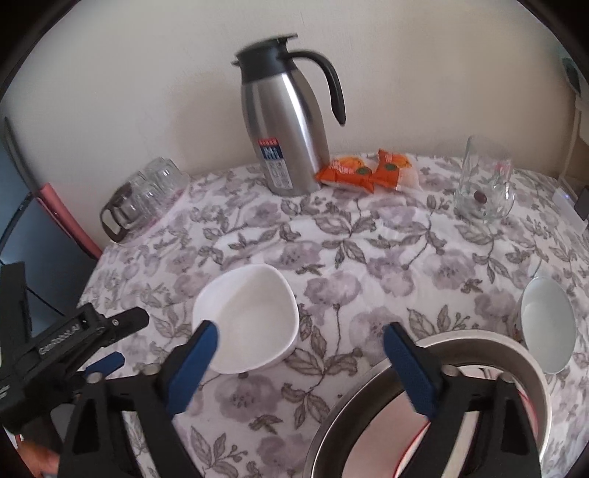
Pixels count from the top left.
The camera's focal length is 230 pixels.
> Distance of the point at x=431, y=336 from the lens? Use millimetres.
150 millimetres.
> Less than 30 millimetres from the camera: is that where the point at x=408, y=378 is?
No.
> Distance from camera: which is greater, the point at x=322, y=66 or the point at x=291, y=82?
The point at x=291, y=82 lies farther out.
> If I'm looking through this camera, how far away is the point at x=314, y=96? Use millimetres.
Its depth is about 287 millimetres.
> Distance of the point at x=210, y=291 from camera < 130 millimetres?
No.
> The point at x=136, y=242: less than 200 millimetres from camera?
No.
